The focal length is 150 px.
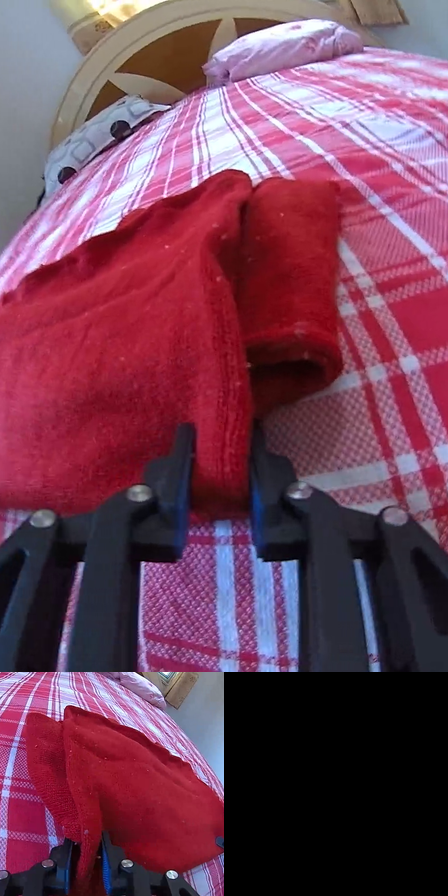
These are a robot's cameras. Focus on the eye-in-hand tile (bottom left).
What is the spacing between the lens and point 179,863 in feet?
0.491

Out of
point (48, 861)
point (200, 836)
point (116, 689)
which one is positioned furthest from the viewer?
point (116, 689)

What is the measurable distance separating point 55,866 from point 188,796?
0.246 metres

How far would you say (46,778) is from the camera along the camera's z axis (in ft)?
0.396

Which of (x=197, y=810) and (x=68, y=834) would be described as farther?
(x=197, y=810)

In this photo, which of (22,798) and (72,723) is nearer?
(22,798)

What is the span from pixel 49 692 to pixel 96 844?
361 mm

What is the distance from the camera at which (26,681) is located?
1.017 ft

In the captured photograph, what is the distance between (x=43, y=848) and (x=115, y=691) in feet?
2.770

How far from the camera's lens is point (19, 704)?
208 mm

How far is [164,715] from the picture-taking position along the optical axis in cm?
110.3

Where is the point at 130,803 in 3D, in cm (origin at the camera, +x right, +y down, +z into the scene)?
(1.8, 1.8, 14.3)

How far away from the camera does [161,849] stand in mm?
146

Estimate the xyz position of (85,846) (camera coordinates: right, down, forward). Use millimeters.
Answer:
(-16, 39, 88)

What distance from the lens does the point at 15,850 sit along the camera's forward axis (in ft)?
0.285

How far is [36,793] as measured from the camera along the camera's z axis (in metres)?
0.128

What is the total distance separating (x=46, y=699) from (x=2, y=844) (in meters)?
0.287

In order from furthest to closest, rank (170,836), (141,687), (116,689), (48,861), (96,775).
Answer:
1. (141,687)
2. (116,689)
3. (170,836)
4. (96,775)
5. (48,861)

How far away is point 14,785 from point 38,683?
37.6 cm

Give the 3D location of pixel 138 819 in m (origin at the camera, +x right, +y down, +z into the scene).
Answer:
(0.027, 0.034, 0.143)

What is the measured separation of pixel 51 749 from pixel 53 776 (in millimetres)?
34

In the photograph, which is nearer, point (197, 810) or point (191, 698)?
point (197, 810)

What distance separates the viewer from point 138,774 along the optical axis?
0.178m
